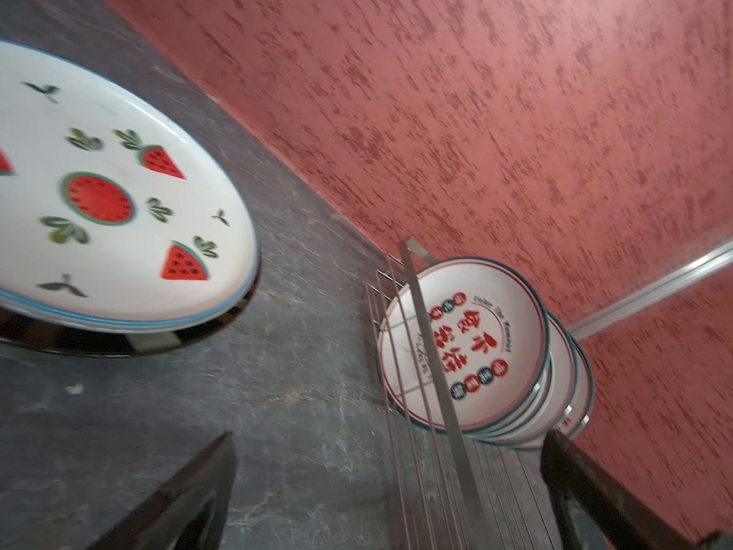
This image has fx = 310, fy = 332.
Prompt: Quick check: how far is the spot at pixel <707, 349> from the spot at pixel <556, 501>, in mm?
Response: 916 millimeters

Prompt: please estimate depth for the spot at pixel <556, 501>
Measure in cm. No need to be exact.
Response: 8 centimeters

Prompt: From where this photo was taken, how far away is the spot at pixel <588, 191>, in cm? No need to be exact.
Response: 58 centimeters

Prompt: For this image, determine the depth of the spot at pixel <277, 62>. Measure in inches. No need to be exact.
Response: 18 inches

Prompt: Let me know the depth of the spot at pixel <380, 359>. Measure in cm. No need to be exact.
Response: 38 centimeters

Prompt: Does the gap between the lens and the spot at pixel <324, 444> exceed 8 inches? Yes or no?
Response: yes

